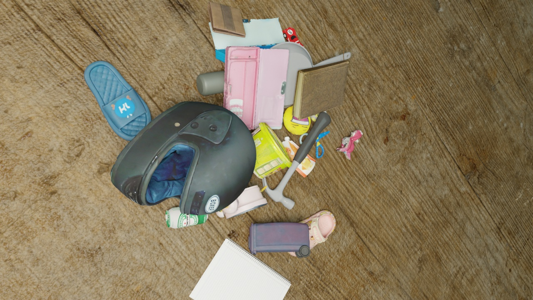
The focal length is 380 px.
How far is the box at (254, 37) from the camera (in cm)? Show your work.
Edges: (213, 42), (281, 28)
Real span across the view ≈ 20.6 cm
Apparent span = sqrt((281 - 213)^2 + (42 - 28)^2) = 69 px
Distance = focal length * real span / apparent span = 380 * 20.6 / 69 = 113.4 cm
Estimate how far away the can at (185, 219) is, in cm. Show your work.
Edges: (166, 222), (207, 215)
Real span across the view ≈ 10.9 cm
Apparent span = sqrt((207 - 166)^2 + (222 - 215)^2) = 42 px
Distance = focal length * real span / apparent span = 380 * 10.9 / 42 = 98.6 cm
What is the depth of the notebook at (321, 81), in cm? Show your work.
Edges: (350, 53), (293, 116)
Real span across the view ≈ 25.5 cm
Apparent span = sqrt((350 - 293)^2 + (116 - 53)^2) = 85 px
Distance = focal length * real span / apparent span = 380 * 25.5 / 85 = 114.0 cm
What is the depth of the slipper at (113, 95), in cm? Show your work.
Edges: (87, 66), (140, 130)
Real span across the view ≈ 20.4 cm
Apparent span = sqrt((140 - 87)^2 + (130 - 66)^2) = 83 px
Distance = focal length * real span / apparent span = 380 * 20.4 / 83 = 93.4 cm
